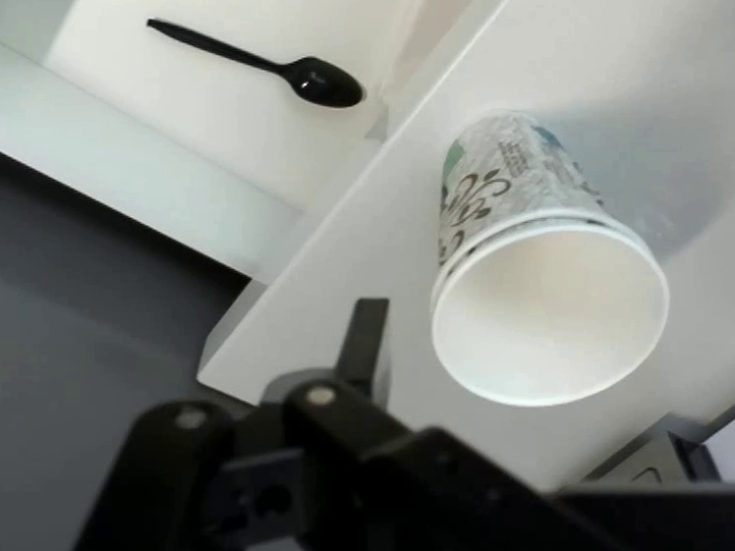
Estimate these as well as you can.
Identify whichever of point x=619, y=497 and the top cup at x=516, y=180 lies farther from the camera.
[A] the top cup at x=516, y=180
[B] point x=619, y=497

A

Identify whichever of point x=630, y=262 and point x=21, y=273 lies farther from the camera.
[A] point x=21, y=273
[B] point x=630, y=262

A

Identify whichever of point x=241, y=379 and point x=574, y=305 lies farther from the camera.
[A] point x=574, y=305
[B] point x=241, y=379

B

